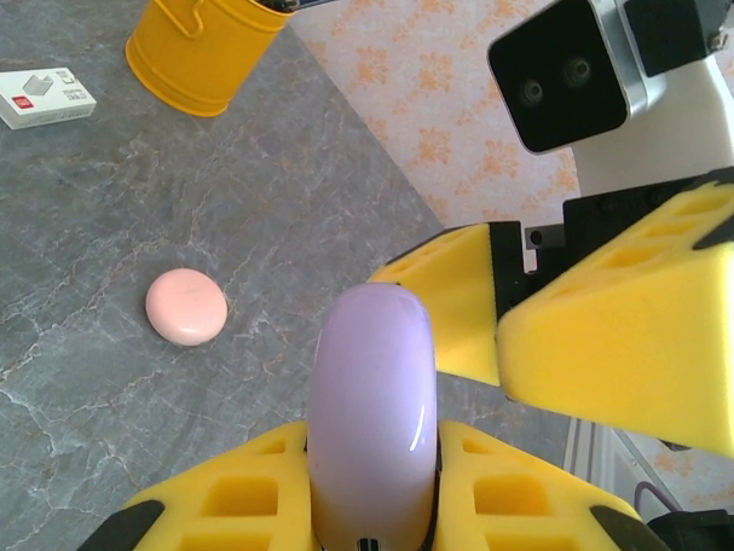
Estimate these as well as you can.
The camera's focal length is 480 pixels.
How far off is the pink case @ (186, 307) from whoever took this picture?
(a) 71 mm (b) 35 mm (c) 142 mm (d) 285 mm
d
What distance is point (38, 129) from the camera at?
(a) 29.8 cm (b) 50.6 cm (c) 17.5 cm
a
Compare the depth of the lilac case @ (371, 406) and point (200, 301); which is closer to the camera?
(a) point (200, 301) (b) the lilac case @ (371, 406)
b
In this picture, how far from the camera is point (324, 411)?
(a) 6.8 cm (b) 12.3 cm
a
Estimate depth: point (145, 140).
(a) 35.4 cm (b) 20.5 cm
a
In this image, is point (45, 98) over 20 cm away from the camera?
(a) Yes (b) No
a
